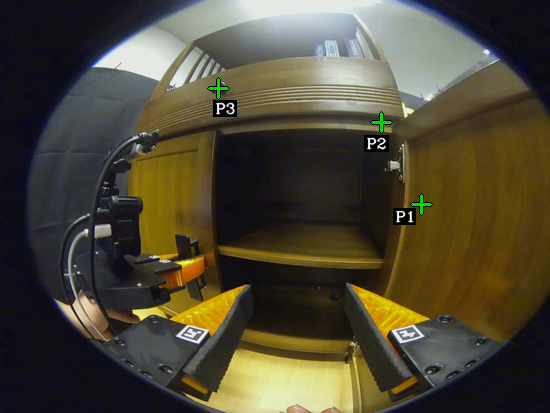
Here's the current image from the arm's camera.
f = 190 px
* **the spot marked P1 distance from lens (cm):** 14.4
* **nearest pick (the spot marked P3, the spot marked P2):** spot marked P2
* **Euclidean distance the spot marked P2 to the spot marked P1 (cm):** 14.0
